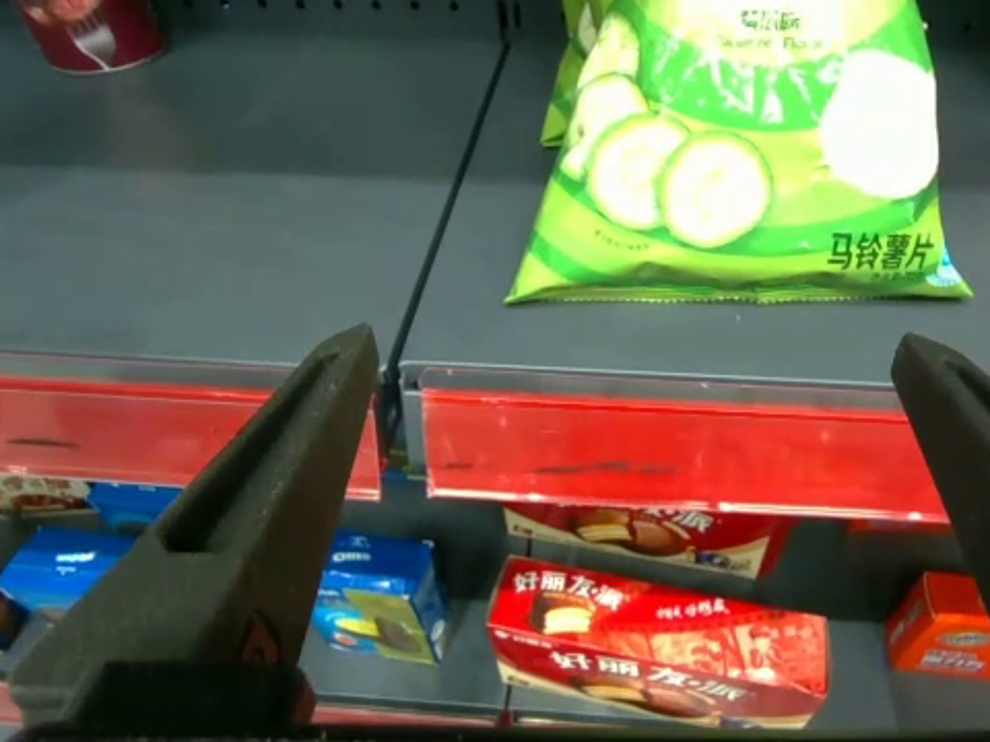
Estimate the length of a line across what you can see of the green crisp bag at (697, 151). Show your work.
Real span ~ 12.3 cm
Edge pixels: (559, 151), (937, 151)
Span in pixels = 937 - 559 = 378 px
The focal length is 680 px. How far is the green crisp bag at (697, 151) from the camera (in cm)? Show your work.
Depth = focal length * real span / span in pixels = 680 * 12.3 / 378 = 22.1 cm
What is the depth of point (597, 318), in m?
0.240
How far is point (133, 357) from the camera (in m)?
0.232
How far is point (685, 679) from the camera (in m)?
0.451
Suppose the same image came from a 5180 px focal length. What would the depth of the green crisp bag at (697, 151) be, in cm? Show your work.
Depth = focal length * real span / span in pixels = 5180 * 12.3 / 378 = 168.6 cm
